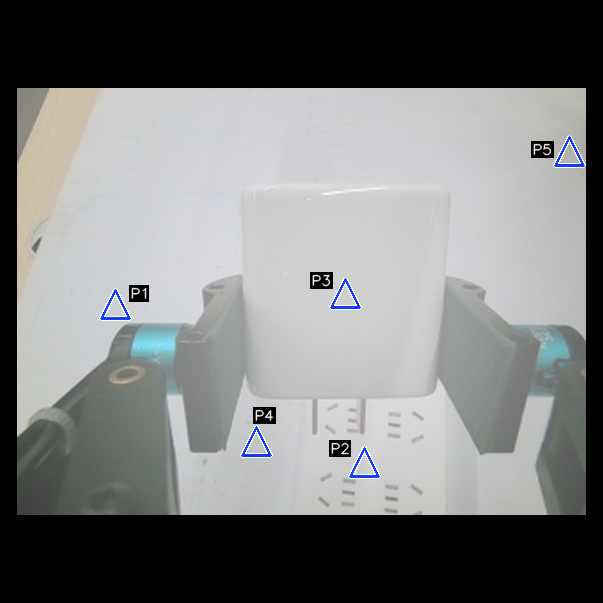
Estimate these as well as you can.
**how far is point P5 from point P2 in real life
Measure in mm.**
300 millimeters

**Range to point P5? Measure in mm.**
315 millimeters

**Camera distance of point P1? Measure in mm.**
339 millimeters

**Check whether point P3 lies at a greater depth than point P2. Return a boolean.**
false

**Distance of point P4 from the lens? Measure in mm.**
280 millimeters

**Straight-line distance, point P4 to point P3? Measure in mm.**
217 millimeters

